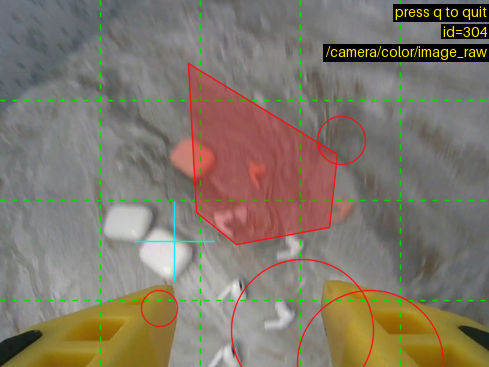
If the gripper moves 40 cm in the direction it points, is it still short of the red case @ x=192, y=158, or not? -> no
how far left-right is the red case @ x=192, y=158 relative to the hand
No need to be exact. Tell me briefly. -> Just about 7 cm left.
